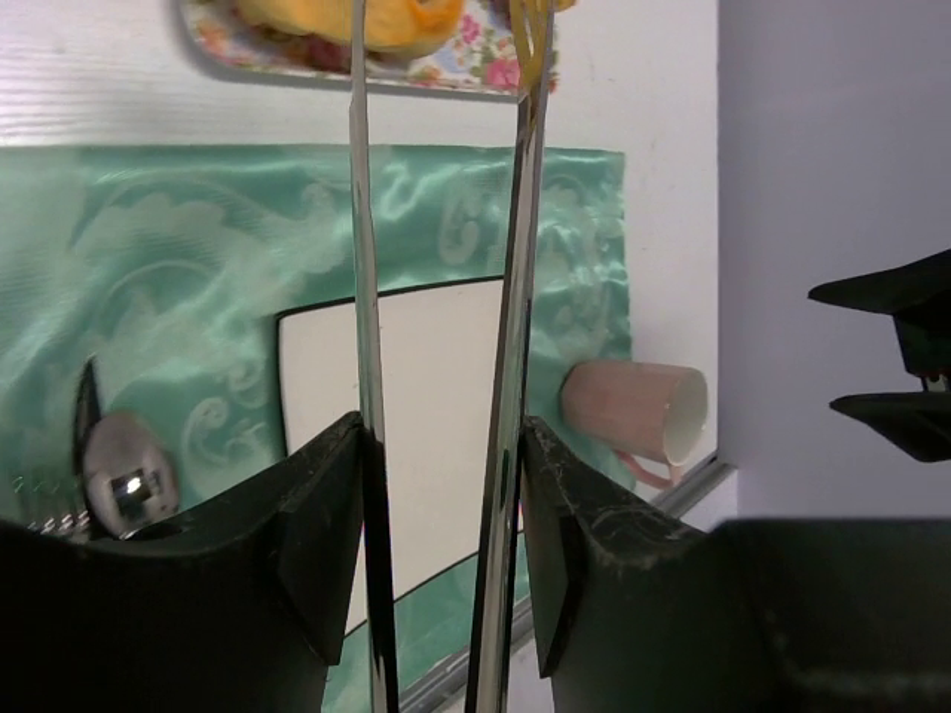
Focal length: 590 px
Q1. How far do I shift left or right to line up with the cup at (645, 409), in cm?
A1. Right by 15.0 centimeters.

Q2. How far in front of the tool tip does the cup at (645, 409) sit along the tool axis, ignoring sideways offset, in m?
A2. 0.188 meters.

